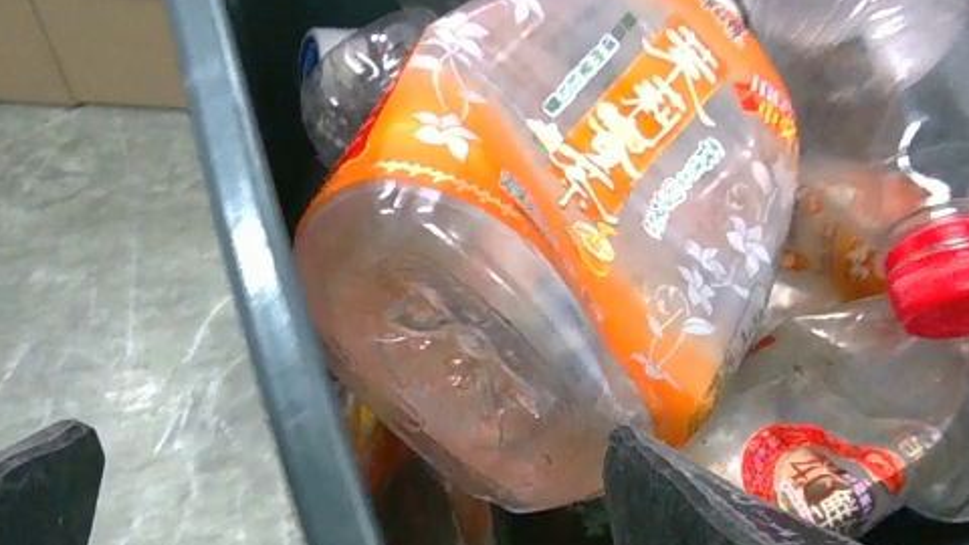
### If the bin at pixel x=239, y=212 gets towed away from the middle of the image, which side goes first, left or right?
left

### Which direction of camera yaw, left or right, would take the bin at pixel x=239, y=212 farther from the middle of the image?
right

